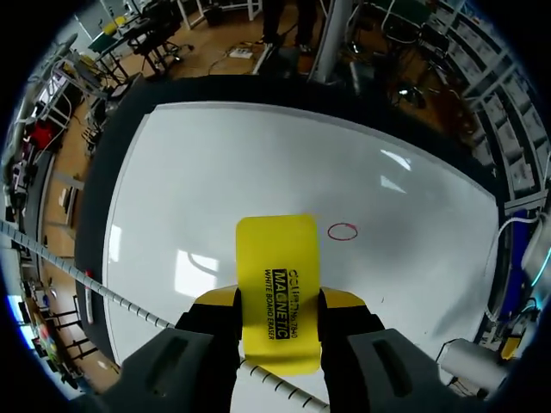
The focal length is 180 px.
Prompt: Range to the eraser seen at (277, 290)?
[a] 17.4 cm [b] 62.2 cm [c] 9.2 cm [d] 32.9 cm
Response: [c]

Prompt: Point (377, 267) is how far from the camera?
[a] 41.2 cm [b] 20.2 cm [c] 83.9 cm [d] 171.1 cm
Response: [b]

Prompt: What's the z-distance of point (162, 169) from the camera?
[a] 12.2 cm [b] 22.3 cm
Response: [b]

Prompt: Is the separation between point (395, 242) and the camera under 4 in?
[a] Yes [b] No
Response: [b]

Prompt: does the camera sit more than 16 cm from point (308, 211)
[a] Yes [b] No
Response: [a]

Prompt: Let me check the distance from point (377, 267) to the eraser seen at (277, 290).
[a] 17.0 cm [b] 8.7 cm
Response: [a]

